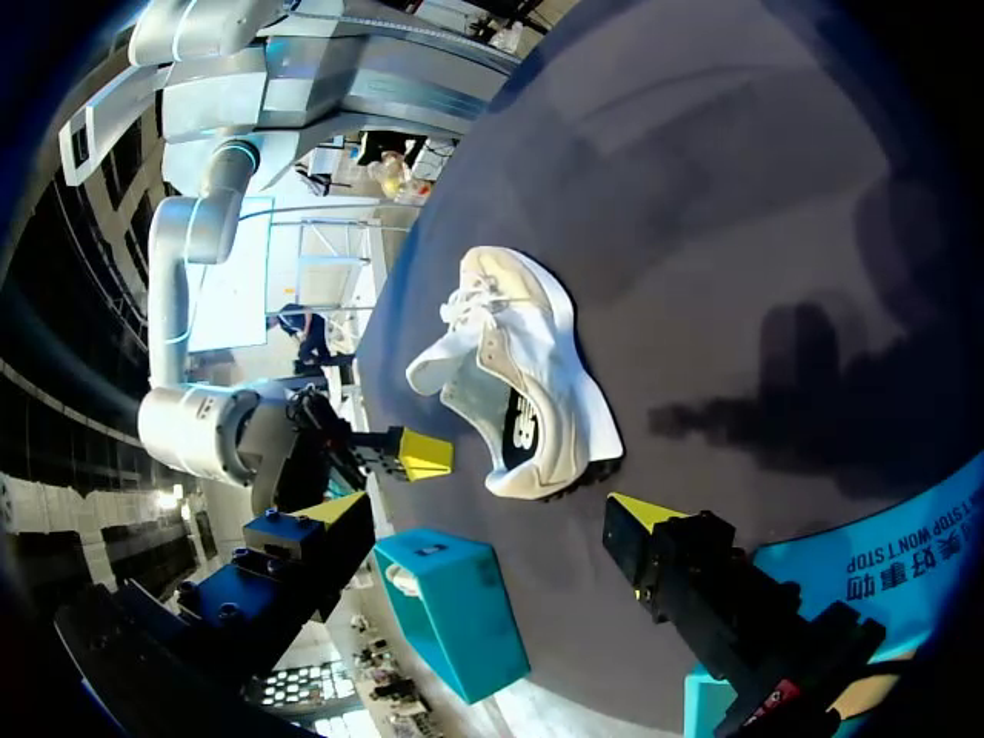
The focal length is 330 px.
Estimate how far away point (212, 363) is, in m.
4.34
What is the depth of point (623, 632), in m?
0.27
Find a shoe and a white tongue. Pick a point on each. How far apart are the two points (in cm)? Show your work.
Shoe: at (503, 368), depth ≈ 26.1 cm
White tongue: at (432, 369), depth ≈ 28.4 cm
Offset across the image ≈ 6.1 cm
Depth offset = 28.4 − 26.1 = 2.3 cm
Distance = √(offset across the image² + depth offset²) = √(6.1² + 2.3²) = 6.5 cm
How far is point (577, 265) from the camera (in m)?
0.30
